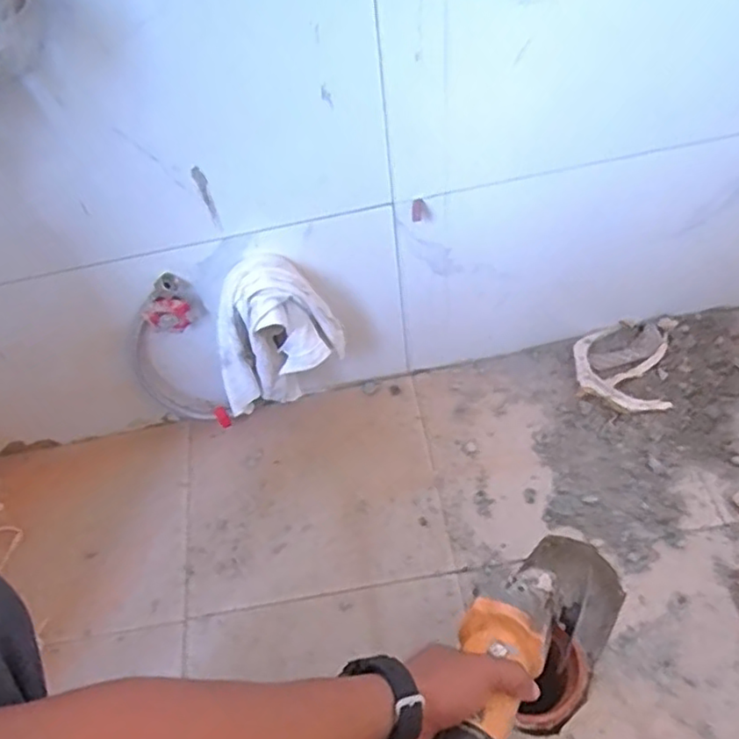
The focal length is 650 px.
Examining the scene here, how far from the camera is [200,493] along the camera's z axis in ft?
2.64

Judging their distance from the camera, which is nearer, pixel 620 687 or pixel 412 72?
pixel 412 72

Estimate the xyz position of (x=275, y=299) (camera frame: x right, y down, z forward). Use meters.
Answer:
(-0.093, -0.069, 0.639)

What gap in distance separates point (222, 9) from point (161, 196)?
0.18m

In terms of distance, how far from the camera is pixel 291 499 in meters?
0.79

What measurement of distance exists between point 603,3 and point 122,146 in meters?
0.42

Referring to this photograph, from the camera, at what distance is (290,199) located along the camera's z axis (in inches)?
24.92

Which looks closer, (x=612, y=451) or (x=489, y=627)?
(x=489, y=627)

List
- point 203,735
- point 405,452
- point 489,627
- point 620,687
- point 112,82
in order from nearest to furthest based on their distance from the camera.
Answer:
point 203,735 < point 112,82 < point 489,627 < point 620,687 < point 405,452

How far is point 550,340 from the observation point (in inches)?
34.38

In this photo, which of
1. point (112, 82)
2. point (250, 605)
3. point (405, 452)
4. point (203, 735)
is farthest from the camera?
point (405, 452)

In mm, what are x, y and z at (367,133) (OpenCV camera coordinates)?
(-2, -215, 590)

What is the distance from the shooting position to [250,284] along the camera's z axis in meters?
0.65

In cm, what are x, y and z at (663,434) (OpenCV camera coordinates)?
(36.1, 7.9, 79.5)

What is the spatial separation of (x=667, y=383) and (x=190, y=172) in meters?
0.63

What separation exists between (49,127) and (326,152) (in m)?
0.23

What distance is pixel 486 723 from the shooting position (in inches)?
19.40

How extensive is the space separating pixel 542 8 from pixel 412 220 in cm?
22.3

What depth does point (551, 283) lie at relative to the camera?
78.2 cm

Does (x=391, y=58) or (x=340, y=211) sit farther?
(x=340, y=211)

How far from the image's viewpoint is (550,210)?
694mm

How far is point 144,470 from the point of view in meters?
0.84

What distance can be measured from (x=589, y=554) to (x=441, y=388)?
0.28 meters
